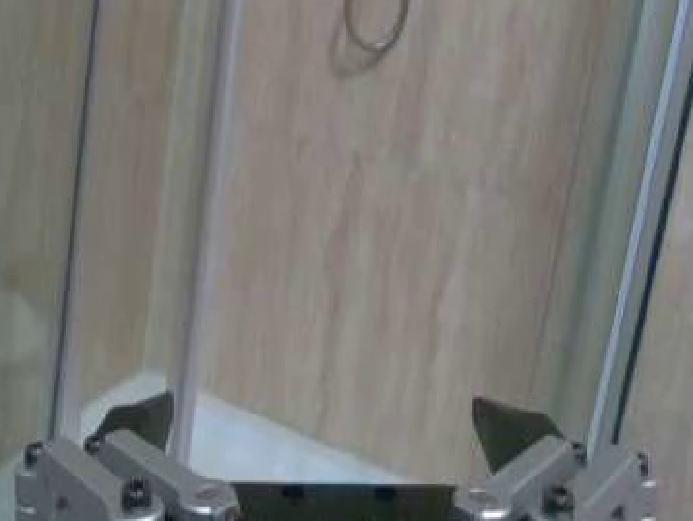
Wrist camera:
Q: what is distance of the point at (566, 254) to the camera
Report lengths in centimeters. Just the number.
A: 116.6
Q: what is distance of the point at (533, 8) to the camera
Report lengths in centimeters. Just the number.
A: 113.8
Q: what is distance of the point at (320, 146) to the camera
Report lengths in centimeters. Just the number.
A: 123.6
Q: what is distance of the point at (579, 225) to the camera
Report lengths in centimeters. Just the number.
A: 115.4
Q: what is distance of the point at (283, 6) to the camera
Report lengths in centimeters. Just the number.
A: 122.7
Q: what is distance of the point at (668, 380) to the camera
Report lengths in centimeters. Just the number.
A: 115.2
